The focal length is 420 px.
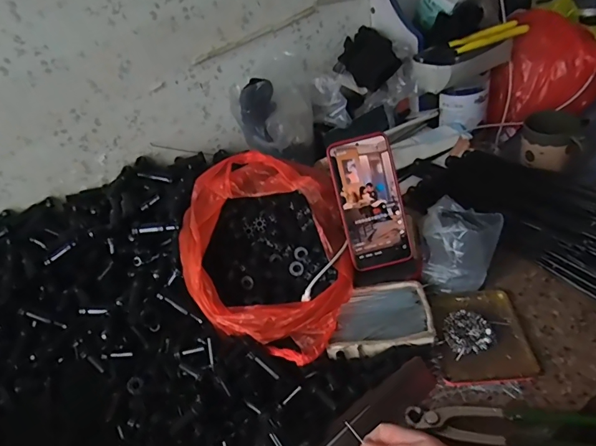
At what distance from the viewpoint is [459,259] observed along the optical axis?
0.51 meters

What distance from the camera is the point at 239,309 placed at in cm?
50.8

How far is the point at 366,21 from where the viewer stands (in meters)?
0.85

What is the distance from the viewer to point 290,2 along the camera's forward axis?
75.1 cm

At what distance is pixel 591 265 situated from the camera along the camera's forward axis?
497mm

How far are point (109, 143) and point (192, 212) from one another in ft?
0.82

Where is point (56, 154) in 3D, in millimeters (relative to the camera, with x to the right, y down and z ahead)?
(-382, -109, 665)

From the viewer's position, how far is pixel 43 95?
61.8 cm

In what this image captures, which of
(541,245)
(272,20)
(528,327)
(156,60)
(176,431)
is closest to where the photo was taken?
(176,431)

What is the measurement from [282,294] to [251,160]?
20.0 cm

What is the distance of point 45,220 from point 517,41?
2.898 ft

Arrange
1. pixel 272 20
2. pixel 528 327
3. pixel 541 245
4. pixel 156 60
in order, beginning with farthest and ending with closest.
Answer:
pixel 272 20
pixel 156 60
pixel 541 245
pixel 528 327

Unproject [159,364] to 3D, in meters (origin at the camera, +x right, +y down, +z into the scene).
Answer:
(-0.164, 0.168, 0.499)

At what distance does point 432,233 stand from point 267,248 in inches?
8.66

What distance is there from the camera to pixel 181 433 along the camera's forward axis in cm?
43.8

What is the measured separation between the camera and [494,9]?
32.50 inches

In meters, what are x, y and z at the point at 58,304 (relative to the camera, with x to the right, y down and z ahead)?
(-0.338, 0.116, 0.596)

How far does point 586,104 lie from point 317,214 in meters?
0.64

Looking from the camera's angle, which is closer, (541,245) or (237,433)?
(237,433)

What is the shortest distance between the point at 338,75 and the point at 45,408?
73.3cm

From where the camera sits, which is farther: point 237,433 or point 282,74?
point 282,74

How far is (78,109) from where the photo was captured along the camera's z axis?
65.2 cm

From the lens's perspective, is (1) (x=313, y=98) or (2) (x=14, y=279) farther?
(1) (x=313, y=98)
